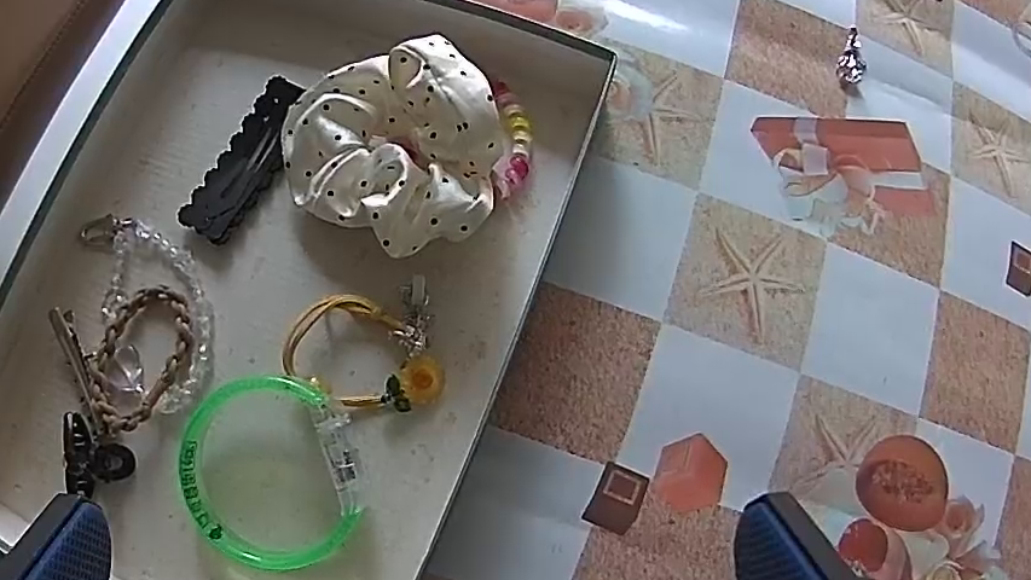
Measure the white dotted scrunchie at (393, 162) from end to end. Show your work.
Physical size ≈ 8.5 cm
Edge pixels: (332, 222), (478, 66)
Size in pixels = √((478 − 332)² + (222 − 66)²) = 214 px
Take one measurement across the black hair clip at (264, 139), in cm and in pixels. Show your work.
Physical size ≈ 8.0 cm
Edge pixels: (199, 235), (301, 87)
Size in pixels = √((301 − 199)² + (235 − 87)²) = 180 px
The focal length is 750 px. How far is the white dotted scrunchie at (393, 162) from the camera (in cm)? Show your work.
Distance = focal length × physical size / size in pixels = 750 × 8.5 / 214 = 29.8 cm
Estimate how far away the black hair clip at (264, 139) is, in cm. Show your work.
Distance = focal length × physical size / size in pixels = 750 × 8.0 / 180 = 33.3 cm
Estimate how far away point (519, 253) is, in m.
0.310
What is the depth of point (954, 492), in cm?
26.6
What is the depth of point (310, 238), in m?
0.316
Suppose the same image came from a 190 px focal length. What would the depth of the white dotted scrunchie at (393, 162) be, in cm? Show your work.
Distance = focal length × physical size / size in pixels = 190 × 8.5 / 214 = 7.5 cm
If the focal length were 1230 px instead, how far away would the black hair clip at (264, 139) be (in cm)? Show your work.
Distance = focal length × physical size / size in pixels = 1230 × 8.0 / 180 = 54.7 cm
